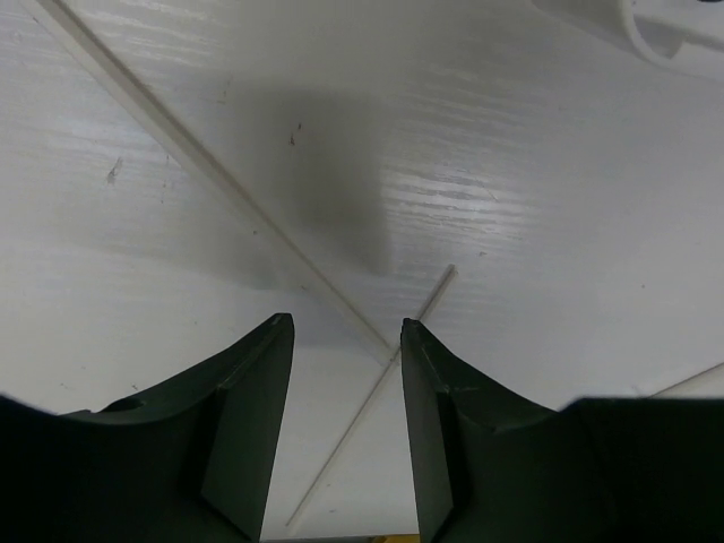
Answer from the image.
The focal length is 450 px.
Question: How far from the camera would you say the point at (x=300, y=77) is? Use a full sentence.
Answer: The z-distance from the camera to the point at (x=300, y=77) is 112 mm.

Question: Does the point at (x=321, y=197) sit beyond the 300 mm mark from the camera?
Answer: No

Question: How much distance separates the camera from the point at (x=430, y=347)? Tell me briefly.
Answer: The depth at the point at (x=430, y=347) is 110 mm.

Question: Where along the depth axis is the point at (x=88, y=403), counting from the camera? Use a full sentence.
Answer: The point at (x=88, y=403) appears at a camera distance of 185 mm.

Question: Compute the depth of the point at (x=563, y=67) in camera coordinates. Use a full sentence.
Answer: From the viewpoint of this photo, the point at (x=563, y=67) is 119 mm away.

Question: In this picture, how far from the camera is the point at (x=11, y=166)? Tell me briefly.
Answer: The depth at the point at (x=11, y=166) is 117 mm.

